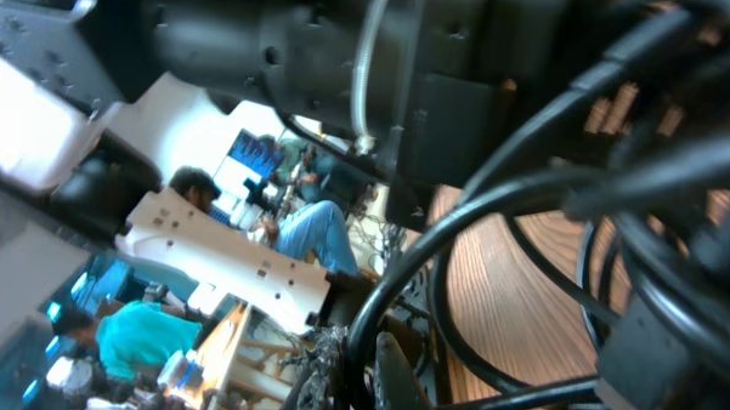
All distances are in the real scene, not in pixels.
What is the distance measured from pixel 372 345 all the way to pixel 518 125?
0.206ft

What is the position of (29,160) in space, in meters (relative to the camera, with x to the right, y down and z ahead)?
(-0.234, -0.031, 0.275)

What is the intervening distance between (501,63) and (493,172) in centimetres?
2.6

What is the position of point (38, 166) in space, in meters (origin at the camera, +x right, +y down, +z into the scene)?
(-0.231, -0.027, 0.279)

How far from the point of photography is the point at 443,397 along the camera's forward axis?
16.03 inches

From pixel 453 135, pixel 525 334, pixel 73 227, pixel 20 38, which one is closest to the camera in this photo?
pixel 453 135

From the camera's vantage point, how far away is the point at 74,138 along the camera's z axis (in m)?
0.242

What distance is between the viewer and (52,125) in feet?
0.755

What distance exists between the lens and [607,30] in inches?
3.46

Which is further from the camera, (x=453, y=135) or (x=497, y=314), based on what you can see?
(x=497, y=314)

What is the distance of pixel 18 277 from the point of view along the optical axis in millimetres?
3603

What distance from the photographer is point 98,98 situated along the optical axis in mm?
150

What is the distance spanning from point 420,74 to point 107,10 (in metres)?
0.113

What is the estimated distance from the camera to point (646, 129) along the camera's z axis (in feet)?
0.325

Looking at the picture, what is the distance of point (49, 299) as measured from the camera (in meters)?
3.738

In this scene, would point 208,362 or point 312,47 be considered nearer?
point 312,47

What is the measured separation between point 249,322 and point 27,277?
11.005ft

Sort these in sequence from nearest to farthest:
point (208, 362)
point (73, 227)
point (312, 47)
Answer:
point (312, 47)
point (73, 227)
point (208, 362)

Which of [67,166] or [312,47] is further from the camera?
[67,166]

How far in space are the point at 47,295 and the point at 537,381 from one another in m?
4.699

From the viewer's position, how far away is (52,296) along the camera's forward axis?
377.0cm

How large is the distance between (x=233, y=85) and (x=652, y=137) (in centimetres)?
12.6

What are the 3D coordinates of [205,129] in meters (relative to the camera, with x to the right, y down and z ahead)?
(-1.370, -0.654, 3.408)
